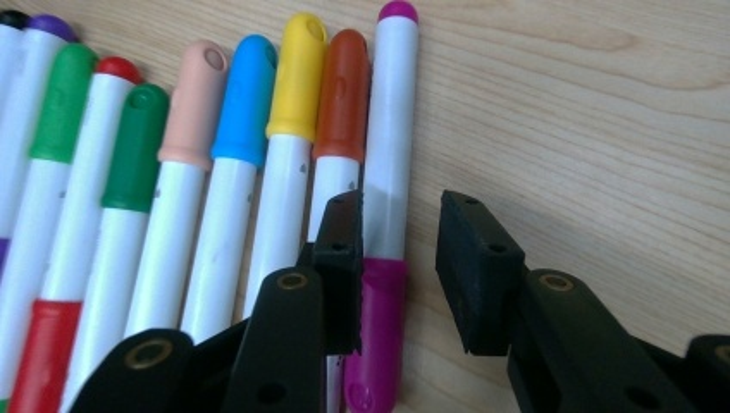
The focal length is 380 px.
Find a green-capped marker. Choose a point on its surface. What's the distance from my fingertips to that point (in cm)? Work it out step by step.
Where the fingertips would meet: at (394, 227), depth ≈ 11.2 cm
Green-capped marker: at (74, 64), depth ≈ 13.9 cm
Forward = object depth - fingertip depth = 13.9 - 11.2 = 2.7 cm
Right of the fingertips ≈ -11.7 cm
Down from the fingertips ≈ -6.0 cm
Total distance = √(forward² + right² + down²) = √(2.7² + (-11.7)² + (-6.0)²) = 13.4 cm
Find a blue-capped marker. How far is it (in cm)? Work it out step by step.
Pixel: (240, 147)
Opposite edges: (211, 185), (251, 192)
Span in the image = √((251 - 211)² + (192 - 185)²) = 41 px
Physical span ≈ 1.3 cm
Distance from the camera = focal length × physical span / span in the image = 380 × 1.3 / 41 = 12.0 cm
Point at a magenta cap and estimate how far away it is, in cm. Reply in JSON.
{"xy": [371, 367], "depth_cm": 10.6}
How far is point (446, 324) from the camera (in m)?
0.121
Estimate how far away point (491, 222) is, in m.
0.081
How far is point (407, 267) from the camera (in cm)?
12.5
